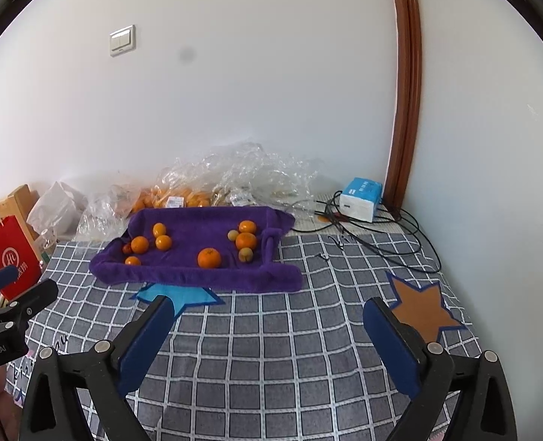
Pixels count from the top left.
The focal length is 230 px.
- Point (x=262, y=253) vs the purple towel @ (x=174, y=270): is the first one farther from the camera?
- Yes
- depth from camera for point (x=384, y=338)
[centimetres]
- 8.2 centimetres
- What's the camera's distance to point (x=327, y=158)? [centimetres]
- 64.1 centimetres
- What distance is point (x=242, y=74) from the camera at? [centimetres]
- 51.6 centimetres
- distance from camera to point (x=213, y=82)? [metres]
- 0.521 metres
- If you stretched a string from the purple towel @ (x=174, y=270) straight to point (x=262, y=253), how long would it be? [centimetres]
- 16.0 centimetres
